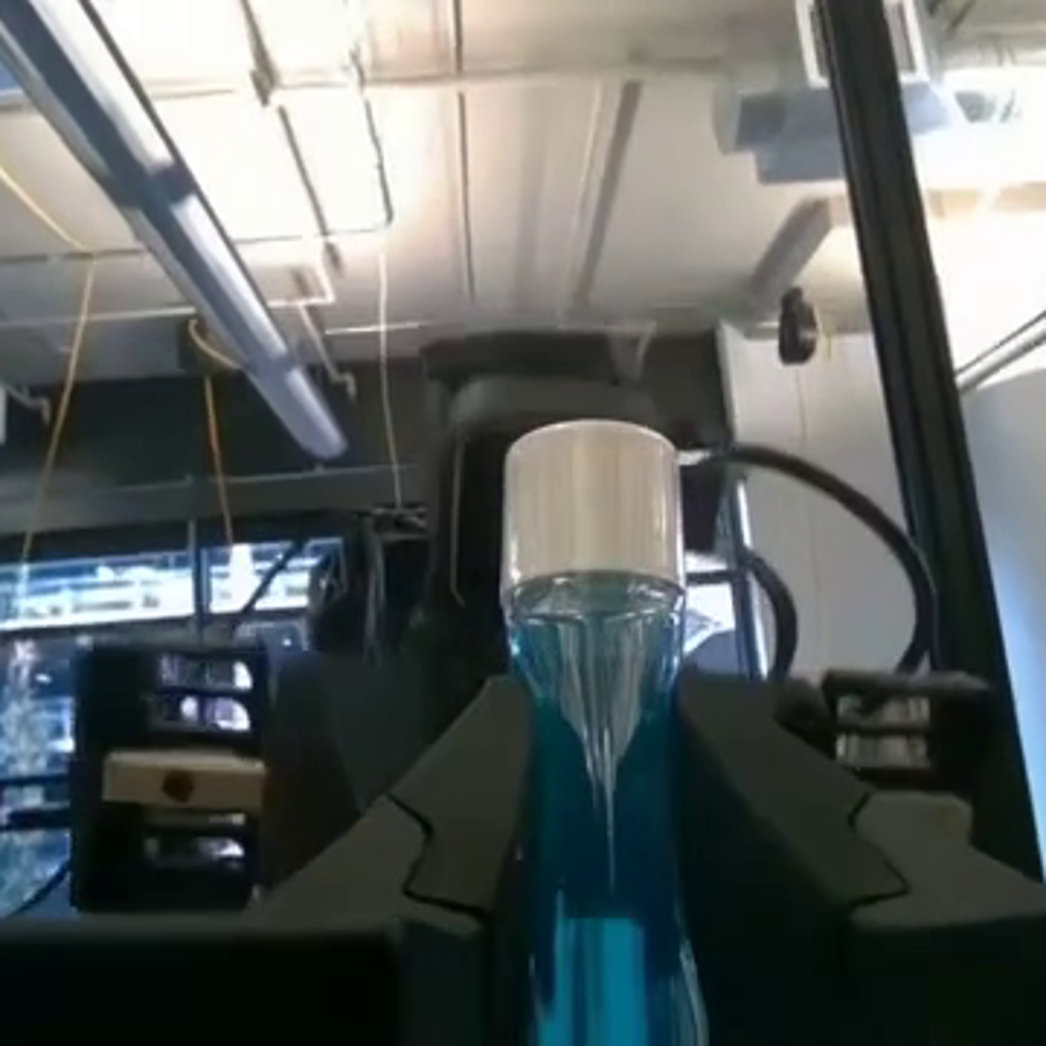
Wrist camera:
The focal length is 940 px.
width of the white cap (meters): 0.02
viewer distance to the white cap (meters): 0.10
